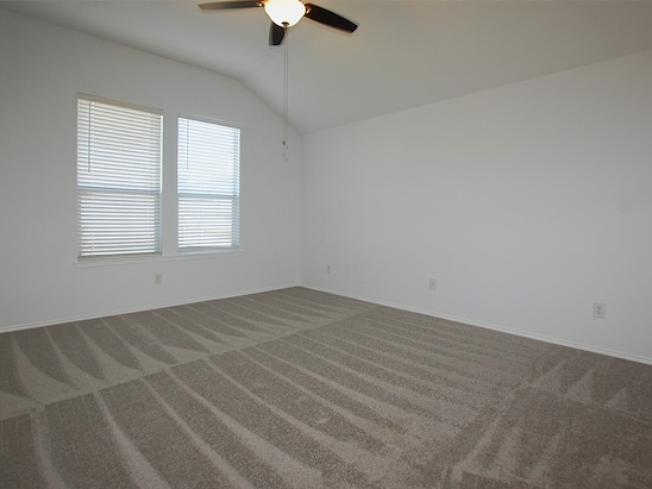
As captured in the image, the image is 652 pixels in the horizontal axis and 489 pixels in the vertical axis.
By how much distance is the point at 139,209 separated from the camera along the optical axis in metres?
4.00

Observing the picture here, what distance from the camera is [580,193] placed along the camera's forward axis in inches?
125

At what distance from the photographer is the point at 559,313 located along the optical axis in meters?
3.30

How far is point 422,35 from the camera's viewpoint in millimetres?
3189

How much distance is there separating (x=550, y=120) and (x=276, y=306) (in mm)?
3479

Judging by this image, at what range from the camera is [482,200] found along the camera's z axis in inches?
148

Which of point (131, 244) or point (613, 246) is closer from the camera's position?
point (613, 246)

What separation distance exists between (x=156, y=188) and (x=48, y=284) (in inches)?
58.9

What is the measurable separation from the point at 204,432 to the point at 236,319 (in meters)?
2.03

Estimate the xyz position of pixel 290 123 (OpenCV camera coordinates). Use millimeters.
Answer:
(-556, -1891, 5420)

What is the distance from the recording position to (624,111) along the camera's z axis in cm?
295

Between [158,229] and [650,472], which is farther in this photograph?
[158,229]

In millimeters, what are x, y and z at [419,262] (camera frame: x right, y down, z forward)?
(1126, 217, 4286)

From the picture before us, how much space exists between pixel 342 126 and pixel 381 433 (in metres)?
4.19

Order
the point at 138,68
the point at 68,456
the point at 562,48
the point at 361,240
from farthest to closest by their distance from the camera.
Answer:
the point at 361,240 > the point at 138,68 > the point at 562,48 > the point at 68,456

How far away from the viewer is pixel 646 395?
237cm

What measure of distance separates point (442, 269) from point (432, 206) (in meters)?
0.74

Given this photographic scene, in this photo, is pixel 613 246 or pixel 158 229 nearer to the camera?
pixel 613 246

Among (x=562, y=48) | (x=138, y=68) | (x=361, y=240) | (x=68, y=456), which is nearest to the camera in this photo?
(x=68, y=456)

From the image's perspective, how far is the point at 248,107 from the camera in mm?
4913

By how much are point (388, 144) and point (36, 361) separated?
13.8 feet

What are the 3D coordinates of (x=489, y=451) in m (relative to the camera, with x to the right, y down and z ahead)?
(0.80, 1.02, 1.75)

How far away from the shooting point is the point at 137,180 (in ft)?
13.0
